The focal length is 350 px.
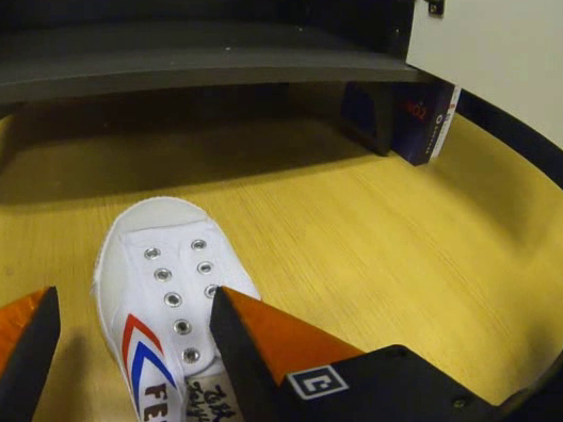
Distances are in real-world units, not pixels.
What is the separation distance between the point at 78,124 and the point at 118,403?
0.35 m

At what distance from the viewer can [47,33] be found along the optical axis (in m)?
0.26

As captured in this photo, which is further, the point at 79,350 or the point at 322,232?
the point at 322,232

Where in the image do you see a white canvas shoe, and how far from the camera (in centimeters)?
[164,328], 14.6 centimeters

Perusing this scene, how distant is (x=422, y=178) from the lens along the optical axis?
0.42m

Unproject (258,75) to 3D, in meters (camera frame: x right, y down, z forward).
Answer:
(-0.012, -0.115, 0.242)

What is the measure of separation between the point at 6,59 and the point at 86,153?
14.4cm

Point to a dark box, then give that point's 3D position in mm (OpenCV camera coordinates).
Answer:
[417, 120], at (179, -110, 392)

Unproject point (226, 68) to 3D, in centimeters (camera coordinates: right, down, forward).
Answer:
(-3.4, -11.5, 22.5)

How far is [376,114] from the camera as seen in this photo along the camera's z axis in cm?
38.2

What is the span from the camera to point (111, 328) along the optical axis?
0.14 m

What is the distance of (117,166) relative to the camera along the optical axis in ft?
0.99

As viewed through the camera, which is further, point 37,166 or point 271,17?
point 271,17

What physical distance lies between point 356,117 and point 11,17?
0.48 meters

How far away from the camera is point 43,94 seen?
16.3 centimetres

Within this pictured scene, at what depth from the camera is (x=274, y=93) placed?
1.695 ft

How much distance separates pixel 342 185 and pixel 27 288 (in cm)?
31.3

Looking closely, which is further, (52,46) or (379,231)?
(379,231)

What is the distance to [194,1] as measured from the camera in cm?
37.5
